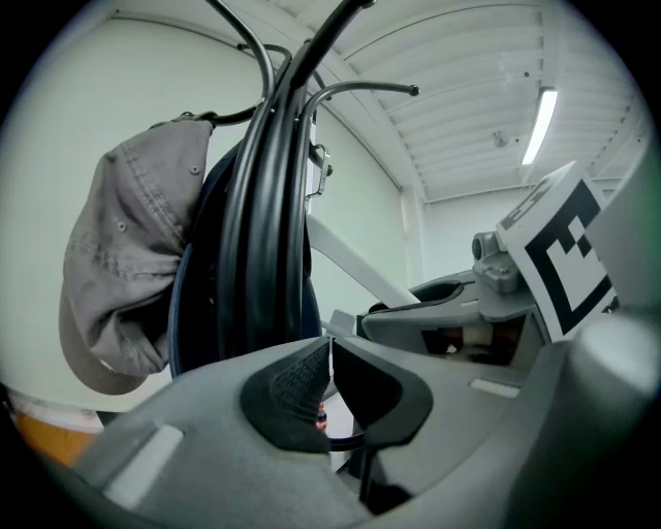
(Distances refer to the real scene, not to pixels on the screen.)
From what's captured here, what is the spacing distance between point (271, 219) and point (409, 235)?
2353 mm

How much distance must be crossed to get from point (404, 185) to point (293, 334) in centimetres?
273.0

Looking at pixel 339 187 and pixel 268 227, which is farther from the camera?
pixel 339 187

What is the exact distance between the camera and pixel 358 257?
0.493 ft

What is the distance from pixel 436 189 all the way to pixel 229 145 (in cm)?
345.6

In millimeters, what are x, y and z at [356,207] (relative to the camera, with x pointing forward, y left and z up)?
(1148, -200, 432)

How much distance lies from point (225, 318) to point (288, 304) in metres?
0.046

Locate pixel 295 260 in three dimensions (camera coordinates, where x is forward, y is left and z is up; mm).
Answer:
(113, 26, 2)

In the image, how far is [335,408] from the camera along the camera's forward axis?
0.776m

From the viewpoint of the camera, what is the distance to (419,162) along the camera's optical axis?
199.5cm

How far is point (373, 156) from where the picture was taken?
1.576 metres

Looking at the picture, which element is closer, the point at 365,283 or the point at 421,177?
the point at 365,283

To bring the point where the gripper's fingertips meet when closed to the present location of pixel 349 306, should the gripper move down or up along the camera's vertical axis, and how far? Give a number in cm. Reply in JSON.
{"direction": "down", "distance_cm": 21.6}

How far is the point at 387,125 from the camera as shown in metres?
1.336

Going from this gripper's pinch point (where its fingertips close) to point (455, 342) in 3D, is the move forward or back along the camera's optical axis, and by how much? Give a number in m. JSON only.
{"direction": "back", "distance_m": 0.033}

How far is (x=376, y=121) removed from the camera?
1211mm

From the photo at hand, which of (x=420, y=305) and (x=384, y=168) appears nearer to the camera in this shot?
(x=420, y=305)

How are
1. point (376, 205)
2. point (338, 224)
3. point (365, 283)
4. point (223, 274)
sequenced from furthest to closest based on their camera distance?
1. point (376, 205)
2. point (338, 224)
3. point (365, 283)
4. point (223, 274)

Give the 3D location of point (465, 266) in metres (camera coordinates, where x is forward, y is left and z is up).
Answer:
(2.343, -2.472, -0.051)

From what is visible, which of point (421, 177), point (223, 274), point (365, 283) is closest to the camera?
point (223, 274)

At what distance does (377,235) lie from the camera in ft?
4.507

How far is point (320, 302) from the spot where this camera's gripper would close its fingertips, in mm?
678

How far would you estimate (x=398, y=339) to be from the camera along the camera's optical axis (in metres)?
0.104

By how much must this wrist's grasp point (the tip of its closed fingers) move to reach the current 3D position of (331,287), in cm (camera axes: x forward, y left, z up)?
(72.6, 0.6, -7.9)

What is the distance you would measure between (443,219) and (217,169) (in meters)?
3.529

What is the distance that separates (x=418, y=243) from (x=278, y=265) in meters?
2.313

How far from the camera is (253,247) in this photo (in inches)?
3.92
